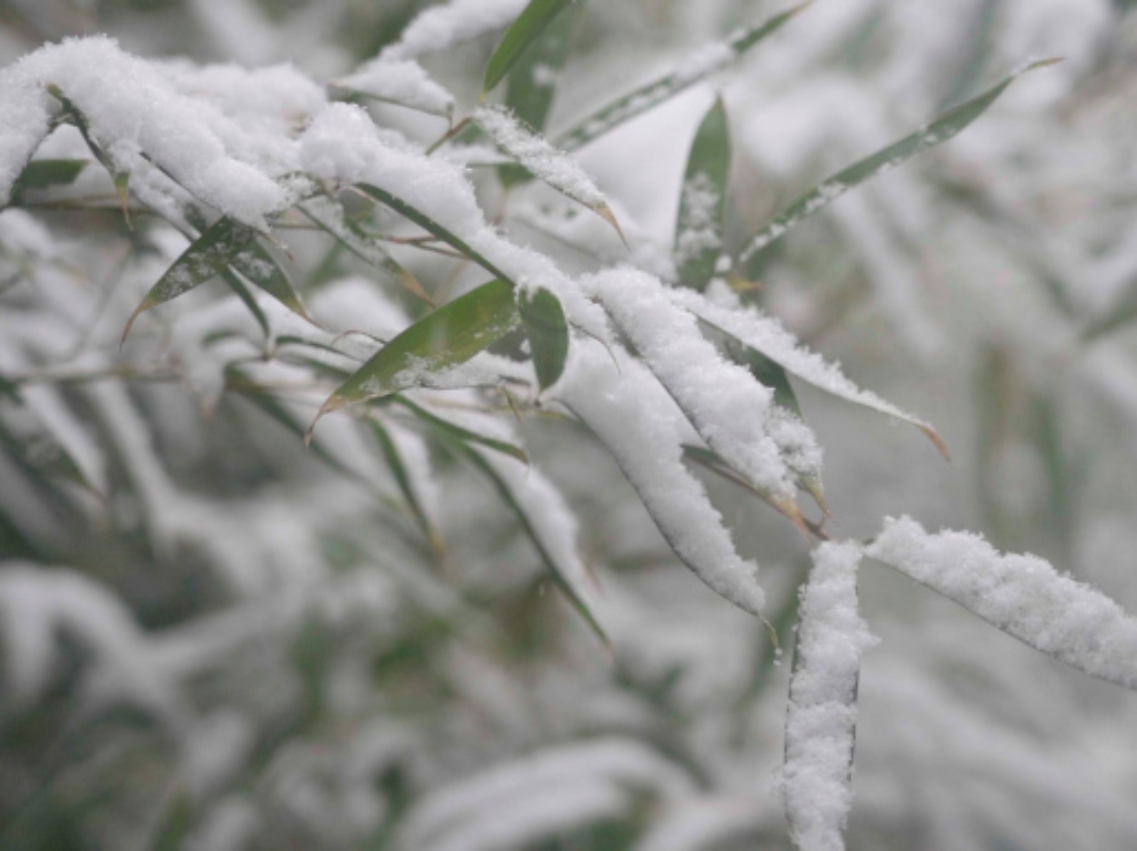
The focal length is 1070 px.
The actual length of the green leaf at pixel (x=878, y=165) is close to 9.0 cm.
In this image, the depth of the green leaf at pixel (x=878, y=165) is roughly 25.6 cm.
